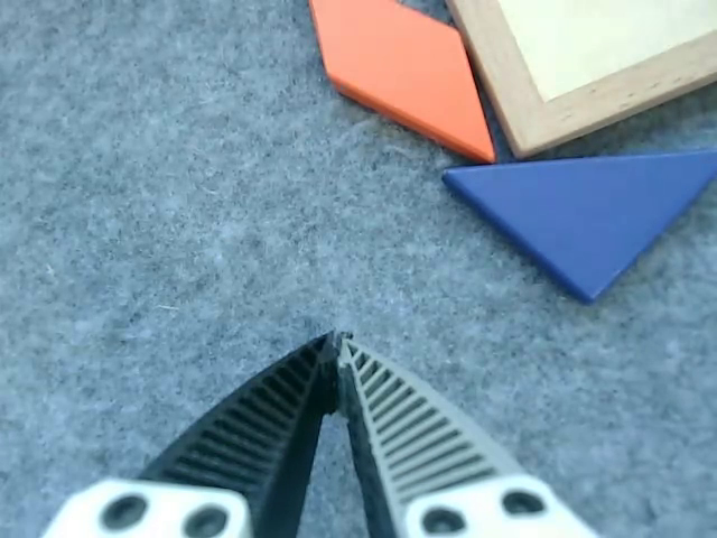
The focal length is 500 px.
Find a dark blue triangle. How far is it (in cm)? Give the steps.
Location: (594, 219)
Edges: (579, 158), (588, 302)
Size in pixels = sqrt((588 - 579)^2 + (302 - 158)^2) = 144 px
Physical size: about 3.4 cm
Distance from the camera = focal length * physical size / size in pixels = 500 * 3.4 / 144 = 11.8 cm
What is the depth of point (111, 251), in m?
0.15
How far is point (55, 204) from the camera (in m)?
0.15
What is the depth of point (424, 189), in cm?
13.6
